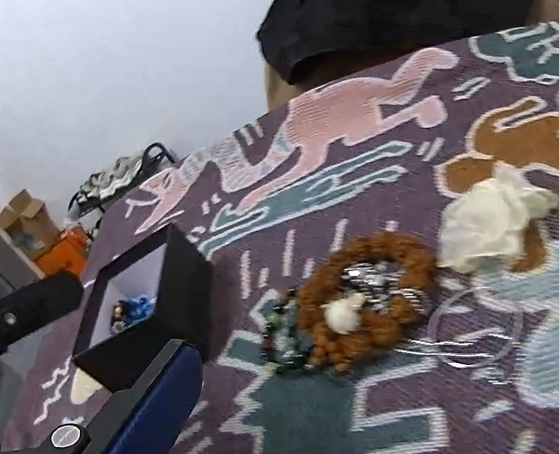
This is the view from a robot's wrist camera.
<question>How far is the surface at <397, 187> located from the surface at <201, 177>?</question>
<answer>309 mm</answer>
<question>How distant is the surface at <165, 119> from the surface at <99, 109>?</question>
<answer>359 mm</answer>
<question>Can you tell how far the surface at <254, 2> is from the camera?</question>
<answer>1579 mm</answer>
